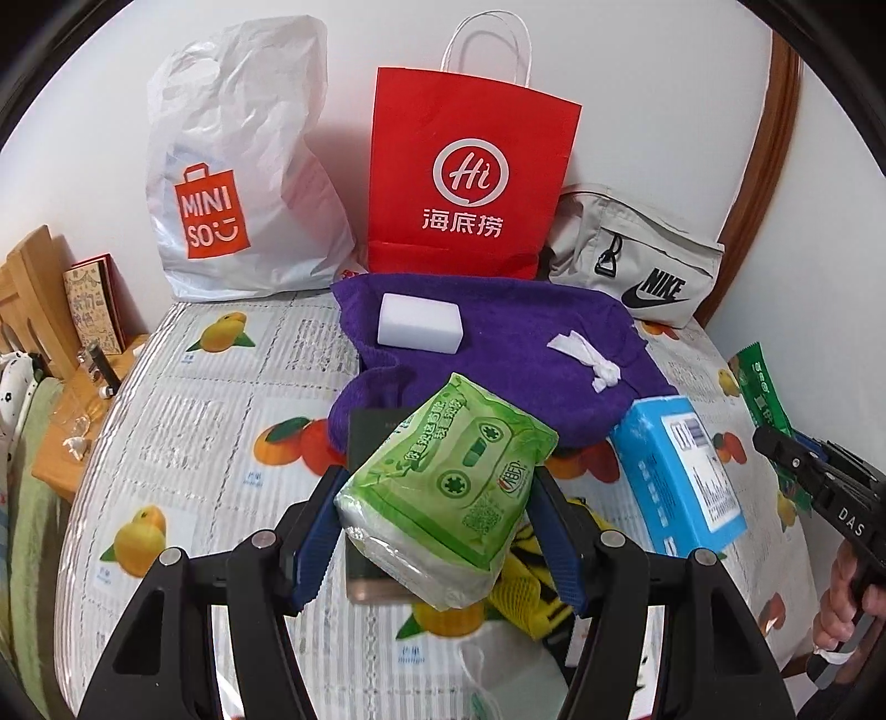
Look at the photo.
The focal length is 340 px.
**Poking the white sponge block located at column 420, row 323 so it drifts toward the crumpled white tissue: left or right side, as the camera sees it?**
Left.

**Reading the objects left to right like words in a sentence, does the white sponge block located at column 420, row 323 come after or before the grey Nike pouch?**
Before.

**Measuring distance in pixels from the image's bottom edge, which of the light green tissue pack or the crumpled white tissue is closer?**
The light green tissue pack.

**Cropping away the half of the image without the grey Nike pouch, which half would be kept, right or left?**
Right.

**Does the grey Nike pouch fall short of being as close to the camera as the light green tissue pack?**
Yes.

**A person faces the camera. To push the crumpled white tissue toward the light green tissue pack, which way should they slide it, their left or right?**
Right.

